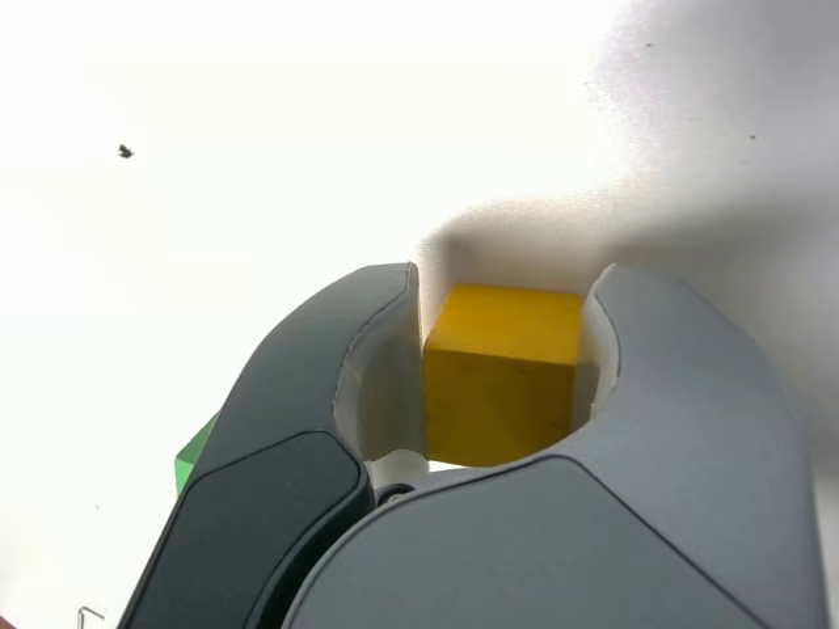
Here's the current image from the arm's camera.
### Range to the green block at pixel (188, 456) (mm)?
192 mm

